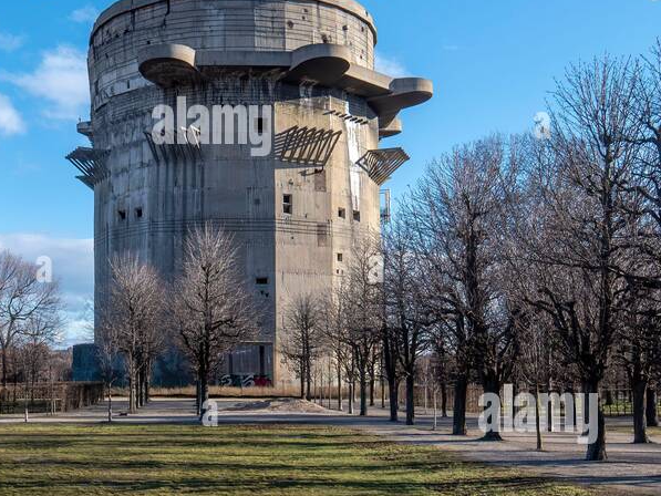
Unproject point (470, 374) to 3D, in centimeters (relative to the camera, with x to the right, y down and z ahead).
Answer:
(573, 527, 3873)

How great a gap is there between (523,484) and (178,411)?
1484 inches

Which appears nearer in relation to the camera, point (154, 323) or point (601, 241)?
point (601, 241)

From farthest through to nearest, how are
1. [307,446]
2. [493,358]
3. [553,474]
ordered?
1. [493,358]
2. [307,446]
3. [553,474]

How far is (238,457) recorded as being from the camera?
2497 centimetres

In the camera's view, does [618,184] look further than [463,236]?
No

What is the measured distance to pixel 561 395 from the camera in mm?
49341

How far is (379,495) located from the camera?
17906 millimetres

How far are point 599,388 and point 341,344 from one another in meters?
36.7

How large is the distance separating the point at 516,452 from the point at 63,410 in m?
31.8

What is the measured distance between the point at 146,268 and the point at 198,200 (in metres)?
11.9

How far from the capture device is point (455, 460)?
26.6 metres

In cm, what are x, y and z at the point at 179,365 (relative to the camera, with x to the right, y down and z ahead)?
(-1344, 1045, 7796)

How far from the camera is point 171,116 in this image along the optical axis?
77888mm

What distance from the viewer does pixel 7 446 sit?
1106 inches

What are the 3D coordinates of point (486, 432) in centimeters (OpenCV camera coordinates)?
(592, 710, 3602)

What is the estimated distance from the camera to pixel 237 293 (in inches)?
2695

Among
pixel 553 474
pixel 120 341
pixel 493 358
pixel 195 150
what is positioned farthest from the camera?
pixel 195 150

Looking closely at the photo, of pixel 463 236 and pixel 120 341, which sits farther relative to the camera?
pixel 120 341

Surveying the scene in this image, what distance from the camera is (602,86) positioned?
1112 inches

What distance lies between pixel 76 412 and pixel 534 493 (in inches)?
1559

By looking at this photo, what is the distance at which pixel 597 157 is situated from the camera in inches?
1111

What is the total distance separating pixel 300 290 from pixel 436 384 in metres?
30.5
